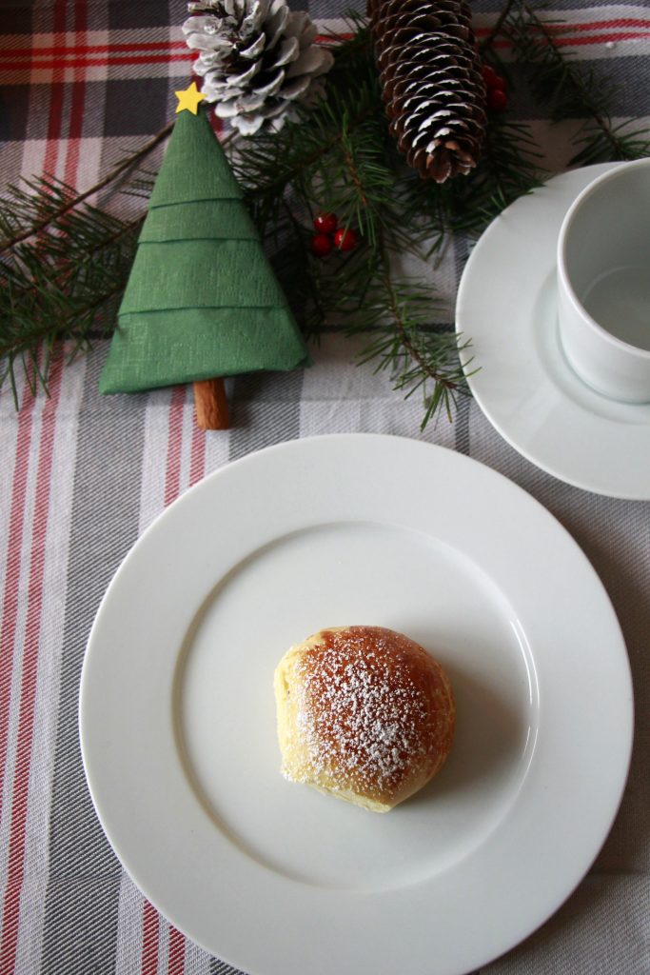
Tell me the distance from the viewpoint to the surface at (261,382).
21.6 in
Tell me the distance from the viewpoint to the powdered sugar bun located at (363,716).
19.1 in
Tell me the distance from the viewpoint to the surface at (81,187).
22.4 in
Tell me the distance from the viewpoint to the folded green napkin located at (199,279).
20.5 in
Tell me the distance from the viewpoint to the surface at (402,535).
20.6 in
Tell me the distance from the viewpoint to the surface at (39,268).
21.4 in
